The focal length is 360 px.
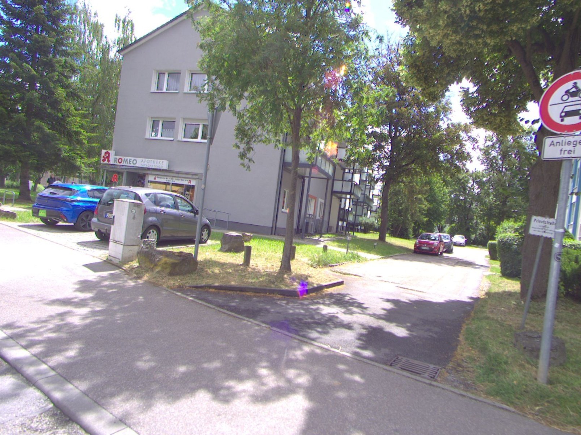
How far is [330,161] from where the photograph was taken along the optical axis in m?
20.8

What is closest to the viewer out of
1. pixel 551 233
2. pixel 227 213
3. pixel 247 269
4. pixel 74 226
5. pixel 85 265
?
pixel 551 233

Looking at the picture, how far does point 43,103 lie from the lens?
69.9 ft

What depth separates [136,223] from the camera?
286 inches

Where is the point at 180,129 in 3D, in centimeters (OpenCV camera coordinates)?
(-651, -500, 2164)

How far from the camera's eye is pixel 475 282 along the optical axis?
1177 cm

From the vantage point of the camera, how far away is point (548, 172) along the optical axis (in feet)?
24.6

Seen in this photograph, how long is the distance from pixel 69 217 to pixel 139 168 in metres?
11.6

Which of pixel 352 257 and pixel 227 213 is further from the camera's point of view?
pixel 227 213

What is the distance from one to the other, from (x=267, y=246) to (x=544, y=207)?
27.3ft

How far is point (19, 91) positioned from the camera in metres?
21.1

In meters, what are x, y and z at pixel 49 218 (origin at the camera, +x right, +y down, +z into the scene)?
(-7.30, 0.04, 11.17)

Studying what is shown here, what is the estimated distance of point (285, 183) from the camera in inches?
810

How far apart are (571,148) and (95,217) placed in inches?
410

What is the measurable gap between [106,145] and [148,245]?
23197 mm

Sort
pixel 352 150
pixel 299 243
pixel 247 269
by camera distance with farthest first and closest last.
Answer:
1. pixel 299 243
2. pixel 352 150
3. pixel 247 269

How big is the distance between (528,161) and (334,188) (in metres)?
23.1

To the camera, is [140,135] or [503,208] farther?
[503,208]

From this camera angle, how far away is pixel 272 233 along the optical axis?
64.0ft

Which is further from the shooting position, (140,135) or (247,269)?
(140,135)

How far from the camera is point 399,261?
1694 cm

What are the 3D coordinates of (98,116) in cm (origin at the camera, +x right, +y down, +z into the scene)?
(-1637, -826, 3144)

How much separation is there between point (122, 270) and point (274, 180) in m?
13.0
